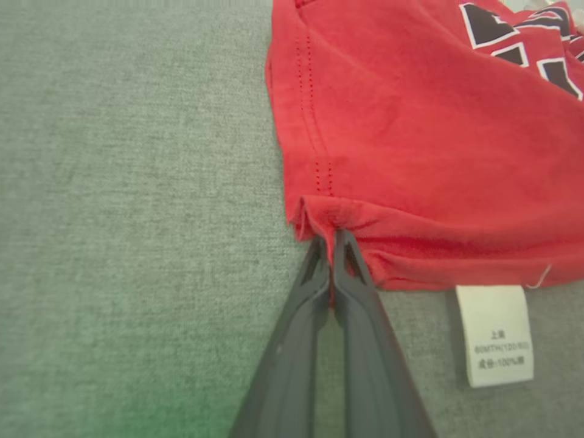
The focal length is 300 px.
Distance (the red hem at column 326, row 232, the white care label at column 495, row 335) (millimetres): 68
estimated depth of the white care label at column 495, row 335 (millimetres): 89
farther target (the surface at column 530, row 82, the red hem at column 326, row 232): surface at column 530, row 82
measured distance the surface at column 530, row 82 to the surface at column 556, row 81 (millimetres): 37
